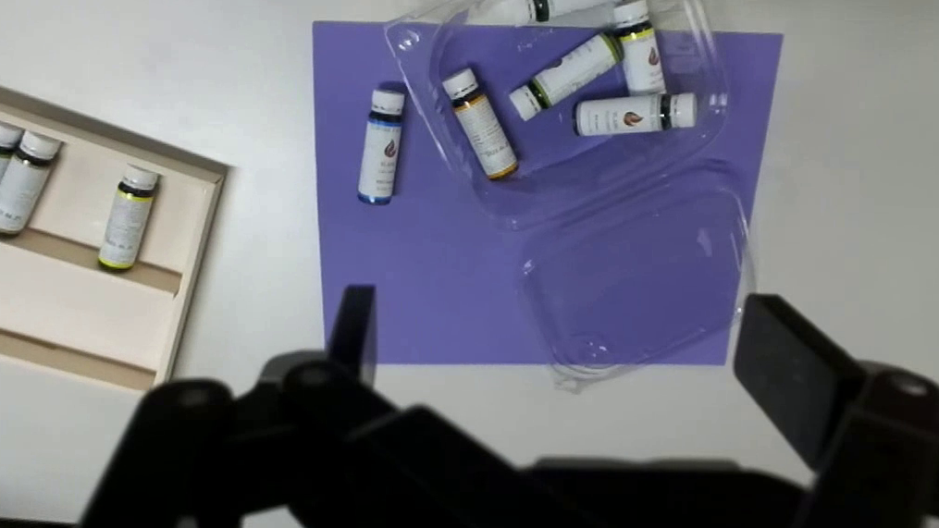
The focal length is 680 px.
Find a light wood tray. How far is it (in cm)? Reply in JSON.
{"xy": [23, 300], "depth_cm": 50.9}
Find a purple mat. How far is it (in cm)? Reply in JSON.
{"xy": [431, 300], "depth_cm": 52.6}
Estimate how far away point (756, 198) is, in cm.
51.5
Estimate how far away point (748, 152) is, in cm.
50.1
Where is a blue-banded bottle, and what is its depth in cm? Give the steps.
Location: (379, 146)
Opposite edges: (374, 203), (390, 83)
Apparent size = √((390 − 374)² + (203 − 83)²) = 121 px
Actual size ≈ 8.3 cm
Depth = focal length × actual size / apparent size = 680 × 8.3 / 121 = 46.6 cm
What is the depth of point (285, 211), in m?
0.501
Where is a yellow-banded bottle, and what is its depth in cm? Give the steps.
Location: (126, 220)
Opposite edges: (114, 270), (142, 169)
Apparent size = √((142 − 114)² + (270 − 169)²) = 105 px
Actual size ≈ 7.7 cm
Depth = focal length × actual size / apparent size = 680 × 7.7 / 105 = 49.9 cm
